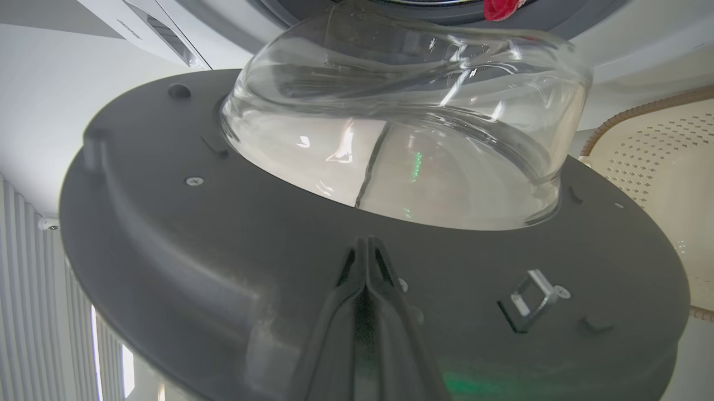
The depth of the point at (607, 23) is 24 centimetres.
